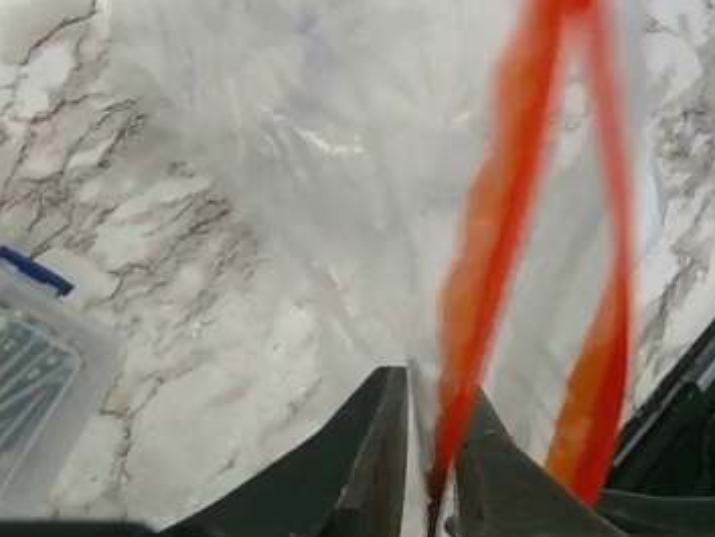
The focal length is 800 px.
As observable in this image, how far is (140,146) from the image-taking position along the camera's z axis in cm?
34.4

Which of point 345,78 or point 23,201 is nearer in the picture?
point 23,201

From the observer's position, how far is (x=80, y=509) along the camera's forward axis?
32.5 centimetres

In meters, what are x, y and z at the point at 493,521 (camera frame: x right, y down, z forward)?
(0.014, 0.025, 0.078)

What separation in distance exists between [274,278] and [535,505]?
0.970ft

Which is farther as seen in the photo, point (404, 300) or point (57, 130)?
point (404, 300)

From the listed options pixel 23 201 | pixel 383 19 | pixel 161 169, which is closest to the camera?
pixel 23 201

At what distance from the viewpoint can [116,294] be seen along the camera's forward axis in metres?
0.336

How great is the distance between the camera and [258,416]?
0.366m

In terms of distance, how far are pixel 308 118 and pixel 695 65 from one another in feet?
1.041

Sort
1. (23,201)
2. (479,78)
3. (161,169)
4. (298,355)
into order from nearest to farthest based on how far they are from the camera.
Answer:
(23,201) < (161,169) < (298,355) < (479,78)

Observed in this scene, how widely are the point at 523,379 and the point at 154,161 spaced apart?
0.235 metres

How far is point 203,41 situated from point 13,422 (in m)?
0.175

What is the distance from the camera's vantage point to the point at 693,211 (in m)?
0.540

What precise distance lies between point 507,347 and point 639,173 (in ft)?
0.532

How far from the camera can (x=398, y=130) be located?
16.16 inches

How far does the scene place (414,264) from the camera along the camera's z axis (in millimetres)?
413

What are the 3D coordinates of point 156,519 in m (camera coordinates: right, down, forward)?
(-0.083, 0.106, 0.341)

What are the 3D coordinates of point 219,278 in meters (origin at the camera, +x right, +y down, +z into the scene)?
(-0.059, 0.005, 0.359)

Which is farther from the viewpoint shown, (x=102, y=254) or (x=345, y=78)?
(x=345, y=78)

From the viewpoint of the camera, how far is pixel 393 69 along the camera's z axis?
411mm

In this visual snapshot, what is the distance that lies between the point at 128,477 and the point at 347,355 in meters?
0.113

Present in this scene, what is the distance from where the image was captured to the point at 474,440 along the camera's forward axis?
0.348 feet
